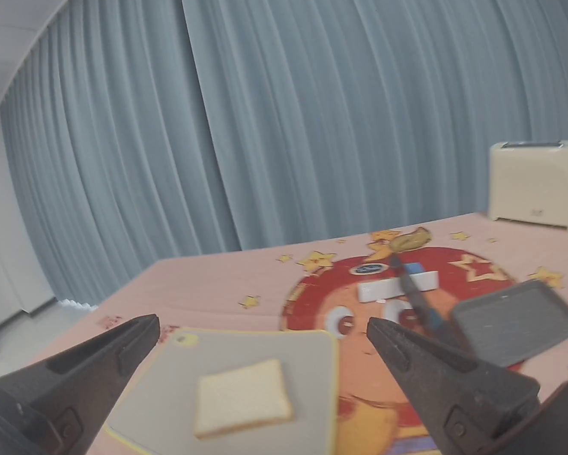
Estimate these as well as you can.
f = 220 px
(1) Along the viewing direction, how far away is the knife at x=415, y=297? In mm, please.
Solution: approx. 241 millimetres
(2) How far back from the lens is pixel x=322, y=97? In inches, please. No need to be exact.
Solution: approx. 34 inches
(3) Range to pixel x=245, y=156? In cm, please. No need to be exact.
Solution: approx. 102 centimetres
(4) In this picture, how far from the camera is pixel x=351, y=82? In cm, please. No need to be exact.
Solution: approx. 82 centimetres
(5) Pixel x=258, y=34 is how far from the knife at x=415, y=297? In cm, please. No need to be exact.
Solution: approx. 114 centimetres
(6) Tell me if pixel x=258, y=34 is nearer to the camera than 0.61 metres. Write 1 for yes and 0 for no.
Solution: 0
